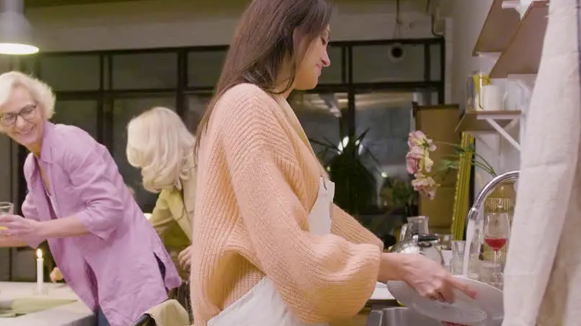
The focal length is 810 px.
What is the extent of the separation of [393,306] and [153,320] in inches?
27.5

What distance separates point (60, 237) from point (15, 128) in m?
0.40

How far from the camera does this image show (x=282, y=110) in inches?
59.0

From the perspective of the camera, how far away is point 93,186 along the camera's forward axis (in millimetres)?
2594

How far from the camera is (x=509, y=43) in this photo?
83.2 inches

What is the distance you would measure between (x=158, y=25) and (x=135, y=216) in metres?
6.49

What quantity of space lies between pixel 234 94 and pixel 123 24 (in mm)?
7917

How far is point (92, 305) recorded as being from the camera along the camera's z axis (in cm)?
273

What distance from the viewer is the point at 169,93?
8.92 m

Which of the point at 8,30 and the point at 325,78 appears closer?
the point at 8,30

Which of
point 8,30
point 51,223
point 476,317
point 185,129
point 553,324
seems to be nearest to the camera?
point 553,324

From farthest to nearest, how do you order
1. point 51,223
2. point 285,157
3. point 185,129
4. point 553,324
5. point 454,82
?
point 454,82 → point 185,129 → point 51,223 → point 285,157 → point 553,324

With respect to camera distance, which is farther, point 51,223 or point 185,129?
point 185,129

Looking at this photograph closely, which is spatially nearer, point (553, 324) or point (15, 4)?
point (553, 324)

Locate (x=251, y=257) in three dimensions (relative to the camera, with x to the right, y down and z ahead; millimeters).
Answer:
(-69, 165, 1396)

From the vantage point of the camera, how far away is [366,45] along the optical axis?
8.58 meters

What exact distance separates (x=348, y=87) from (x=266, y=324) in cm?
726

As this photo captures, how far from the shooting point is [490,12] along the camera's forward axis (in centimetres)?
248

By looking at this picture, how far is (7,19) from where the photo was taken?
436 centimetres

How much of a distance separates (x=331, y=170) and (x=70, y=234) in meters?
4.99

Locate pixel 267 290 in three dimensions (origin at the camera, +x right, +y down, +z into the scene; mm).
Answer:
(-41, 226, 1422)

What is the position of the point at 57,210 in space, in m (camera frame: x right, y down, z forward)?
(-0.79, 0.16, 2.67)

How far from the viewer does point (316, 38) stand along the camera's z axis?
156 cm
